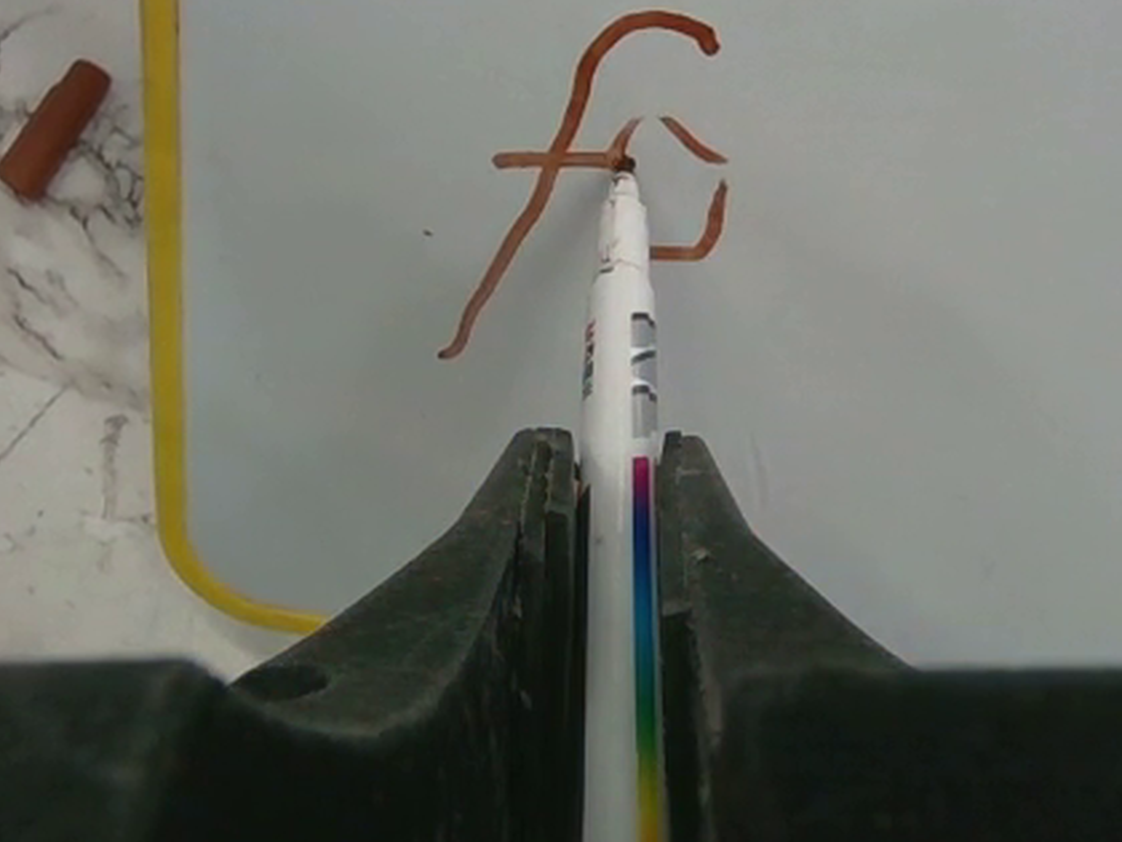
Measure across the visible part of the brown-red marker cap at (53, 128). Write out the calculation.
Actual span: about 4.1 cm
Edge pixels: (13, 189), (96, 65)
Span in pixels = sqrt((96 - 13)^2 + (189 - 65)^2) = 149 px
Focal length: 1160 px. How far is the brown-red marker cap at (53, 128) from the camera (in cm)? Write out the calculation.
Depth = focal length * actual span / span in pixels = 1160 * 4.1 / 149 = 31.9 cm
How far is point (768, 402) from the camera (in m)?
0.225
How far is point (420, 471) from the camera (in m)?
0.236
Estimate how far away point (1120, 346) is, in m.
0.216
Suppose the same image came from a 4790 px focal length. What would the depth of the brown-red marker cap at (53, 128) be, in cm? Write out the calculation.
Depth = focal length * actual span / span in pixels = 4790 * 4.1 / 149 = 131.8 cm
